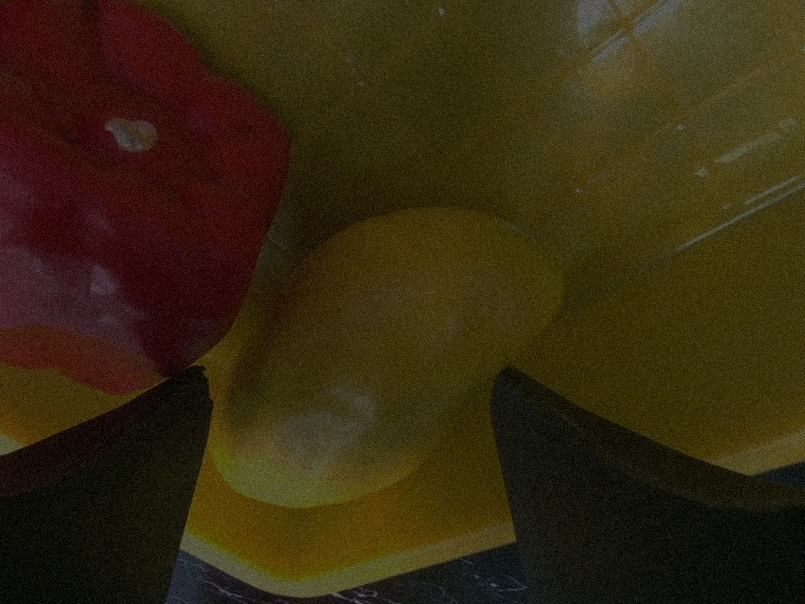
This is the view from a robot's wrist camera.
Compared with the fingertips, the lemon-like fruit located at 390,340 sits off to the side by 0.4 inches right.
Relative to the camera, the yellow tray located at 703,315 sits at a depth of 5.0 inches.
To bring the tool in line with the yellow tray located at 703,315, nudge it right.
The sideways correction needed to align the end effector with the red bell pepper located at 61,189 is 1.9 inches left.
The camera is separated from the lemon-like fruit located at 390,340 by 4.8 inches.
